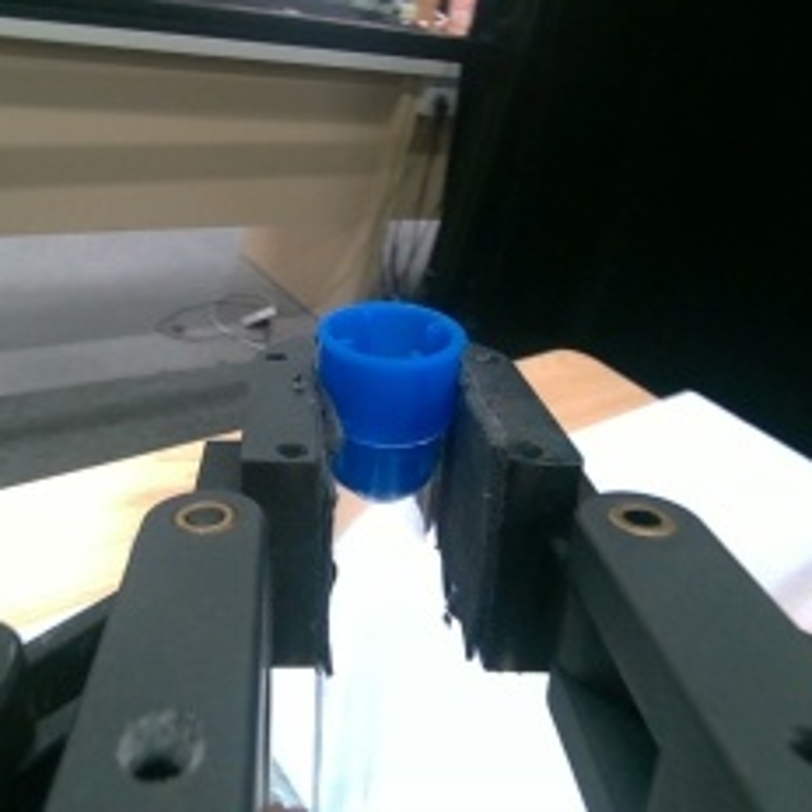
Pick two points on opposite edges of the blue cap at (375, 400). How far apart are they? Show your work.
True size ≈ 1.6 cm
Edges: (330, 400), (453, 400)
Size in pixels = 453 − 330 = 123 px
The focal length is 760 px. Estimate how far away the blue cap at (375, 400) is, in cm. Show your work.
Depth = focal length × true size ÷ size in pixels = 760 × 1.6 ÷ 123 = 9.9 cm
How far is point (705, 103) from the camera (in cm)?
112.0
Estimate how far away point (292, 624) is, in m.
0.08
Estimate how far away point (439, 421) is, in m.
0.10
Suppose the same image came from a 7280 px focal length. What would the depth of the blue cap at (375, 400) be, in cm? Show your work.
Depth = focal length × true size ÷ size in pixels = 7280 × 1.6 ÷ 123 = 94.7 cm
